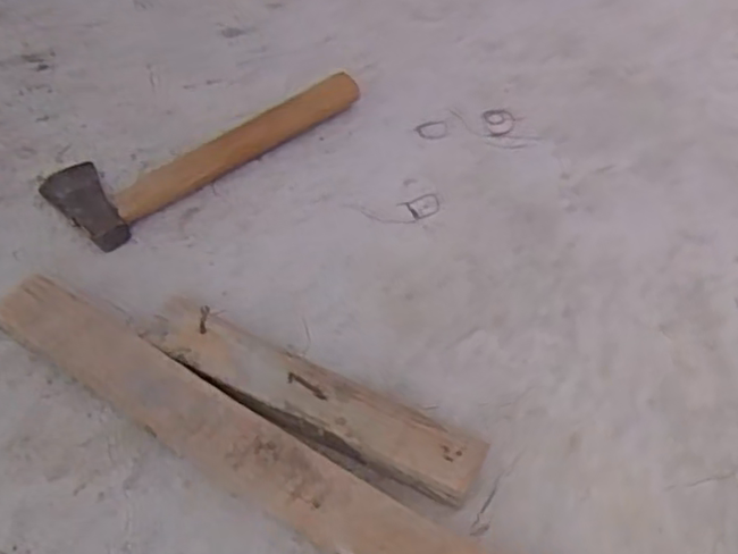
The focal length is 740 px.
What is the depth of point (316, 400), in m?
0.59
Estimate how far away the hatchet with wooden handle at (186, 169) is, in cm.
78.3
